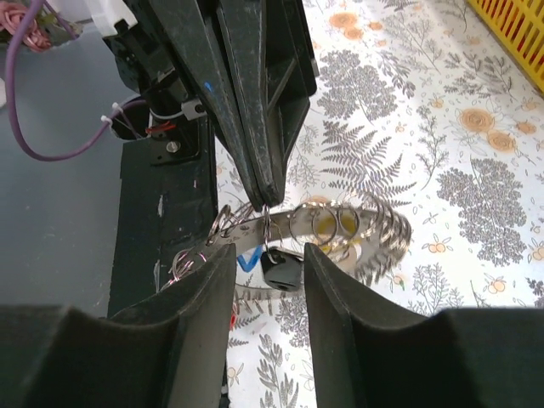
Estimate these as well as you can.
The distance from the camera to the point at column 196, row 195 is 0.42 meters.
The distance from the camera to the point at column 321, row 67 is 0.50 meters.
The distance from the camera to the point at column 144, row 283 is 0.37 meters.
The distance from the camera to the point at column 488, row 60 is 0.46 meters.
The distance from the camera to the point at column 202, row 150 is 0.45 meters.
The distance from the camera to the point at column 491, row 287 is 0.32 meters.
